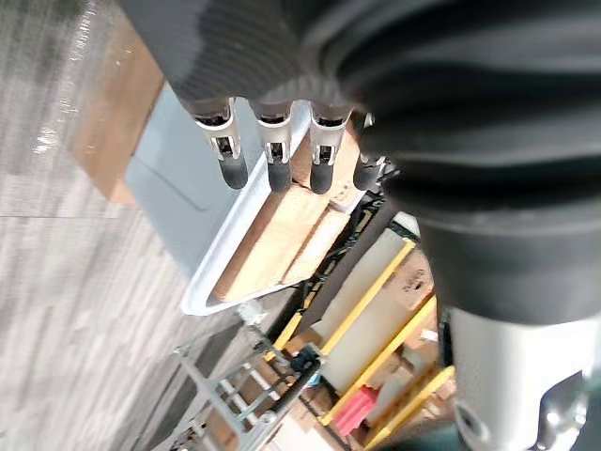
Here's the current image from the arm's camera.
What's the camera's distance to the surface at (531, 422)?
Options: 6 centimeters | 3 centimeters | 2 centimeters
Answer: 6 centimeters
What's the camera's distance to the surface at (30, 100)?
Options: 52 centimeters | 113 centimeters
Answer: 52 centimeters
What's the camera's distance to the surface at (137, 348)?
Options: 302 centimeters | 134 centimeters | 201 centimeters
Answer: 134 centimeters
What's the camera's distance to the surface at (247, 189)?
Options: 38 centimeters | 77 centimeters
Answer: 38 centimeters
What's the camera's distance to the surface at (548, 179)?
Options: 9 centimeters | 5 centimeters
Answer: 5 centimeters
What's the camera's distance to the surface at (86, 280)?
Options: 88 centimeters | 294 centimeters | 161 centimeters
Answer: 88 centimeters
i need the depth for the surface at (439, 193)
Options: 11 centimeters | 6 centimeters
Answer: 6 centimeters
